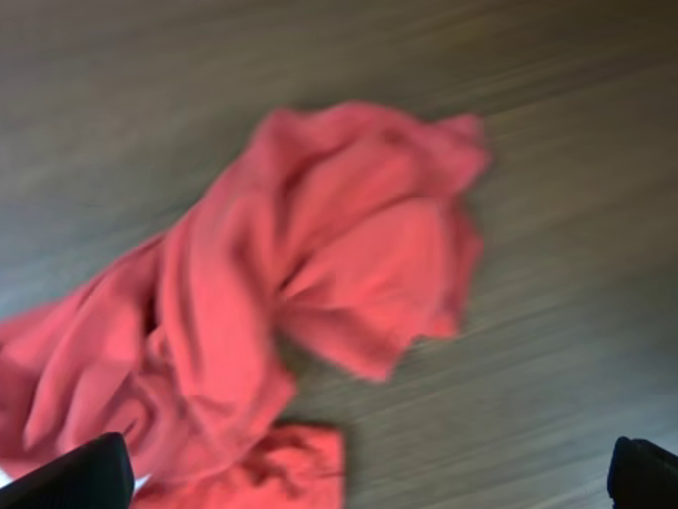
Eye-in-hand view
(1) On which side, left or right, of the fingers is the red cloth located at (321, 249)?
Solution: left
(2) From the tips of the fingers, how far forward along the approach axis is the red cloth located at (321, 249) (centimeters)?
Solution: 21.0
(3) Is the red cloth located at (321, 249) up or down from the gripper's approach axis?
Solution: down
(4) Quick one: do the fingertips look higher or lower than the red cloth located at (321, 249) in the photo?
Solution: lower
